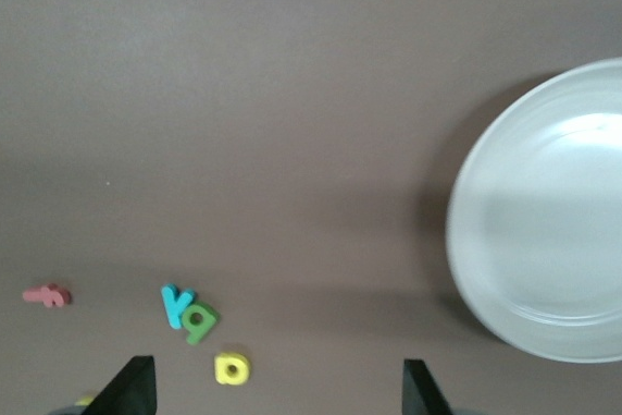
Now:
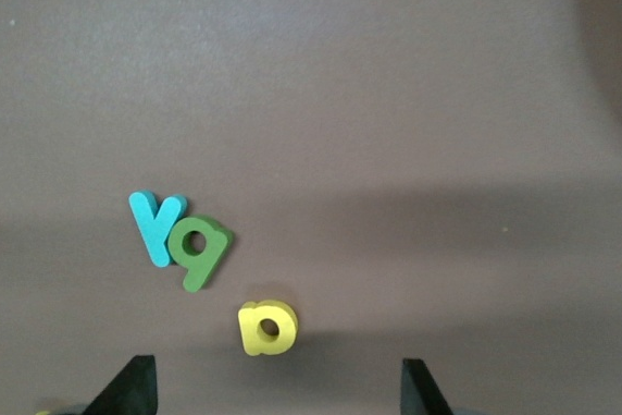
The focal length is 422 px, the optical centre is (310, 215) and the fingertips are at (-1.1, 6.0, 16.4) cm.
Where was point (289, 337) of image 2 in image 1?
[244, 376]
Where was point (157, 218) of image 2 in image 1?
[176, 302]
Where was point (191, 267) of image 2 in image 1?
[193, 331]
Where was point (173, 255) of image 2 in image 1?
[183, 323]
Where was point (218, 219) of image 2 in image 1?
[211, 305]
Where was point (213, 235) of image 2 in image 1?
[208, 316]
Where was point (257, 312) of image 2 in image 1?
[227, 361]
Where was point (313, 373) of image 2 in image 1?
[257, 398]
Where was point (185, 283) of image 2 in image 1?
[187, 339]
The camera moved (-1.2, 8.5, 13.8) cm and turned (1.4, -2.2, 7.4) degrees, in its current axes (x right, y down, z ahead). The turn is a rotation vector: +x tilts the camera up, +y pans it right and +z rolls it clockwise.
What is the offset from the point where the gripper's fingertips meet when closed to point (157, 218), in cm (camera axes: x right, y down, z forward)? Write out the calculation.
In image 1: (176, 302)
Lens distortion: small
Without the rotation = (176, 302) rotated by (-1.4, 2.2, -7.4) degrees = (206, 327)
Parallax in y = 327 - 218 = 109 px
Pixels from centre = 327 - 215 = 112 px
Depth = (focal length * move down - pixels from centre * move ahead) / parallax = (422 * 8.5 - 112 * 13.8) / 109 = (3587 - 1545.6) / 109 = 2041.4 / 109 = 18.7 cm
Right of the camera = (x - centre x) * depth / focal length = (157 - 310) * 18.7 / 422 = -6.8 cm
Down from the camera = (y - centre y) * depth / focal length = (218 - 215) * 18.7 / 422 = 0.1 cm
From the fingertips = (right, down, depth) - fingertips = (-6.8, 0.1, 18.7) - (-1.1, 6.0, 16.4) = (-5.7, -5.9, 2.3) cm
If I closed now, would that point be between the fingertips? no
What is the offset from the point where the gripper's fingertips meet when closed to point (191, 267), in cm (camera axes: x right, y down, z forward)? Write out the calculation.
In image 1: (193, 331)
Lens distortion: small
Without the rotation = (193, 331) rotated by (-1.4, 2.2, -7.4) degrees = (226, 354)
Parallax in y = 354 - 267 = 87 px
Pixels from centre = 354 - 215 = 139 px
Depth = (focal length * move down - pixels from centre * move ahead) / parallax = (422 * 8.5 - 139 * 13.8) / 87 = (3587 - 1918.2) / 87 = 1668.8 / 87 = 19.2 cm
Right of the camera = (x - centre x) * depth / focal length = (191 - 310) * 19.2 / 422 = -5.4 cm
Down from the camera = (y - centre y) * depth / focal length = (267 - 215) * 19.2 / 422 = 2.4 cm
From the fingertips = (right, down, depth) - fingertips = (-5.4, 2.4, 19.2) - (-1.1, 6.0, 16.4) = (-4.3, -3.6, 2.8) cm
If I closed now, would that point be between the fingertips? no
